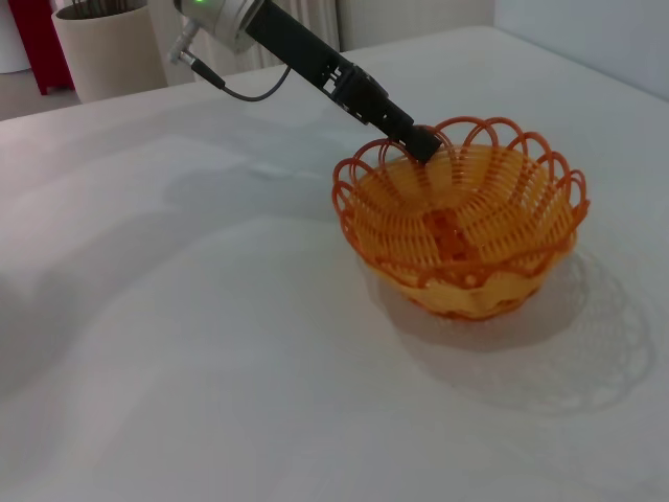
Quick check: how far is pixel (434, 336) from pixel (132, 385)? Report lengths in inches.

~6.1 inches

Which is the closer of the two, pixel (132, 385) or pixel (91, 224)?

The closer one is pixel (132, 385).

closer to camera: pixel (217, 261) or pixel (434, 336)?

Pixel (434, 336) is nearer.

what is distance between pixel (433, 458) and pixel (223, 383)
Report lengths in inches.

Close to 4.3 inches.

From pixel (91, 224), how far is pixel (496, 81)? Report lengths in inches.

Estimated: 15.7 inches.

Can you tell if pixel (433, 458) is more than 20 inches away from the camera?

No.

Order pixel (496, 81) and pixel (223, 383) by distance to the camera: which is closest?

Pixel (223, 383), it seems.

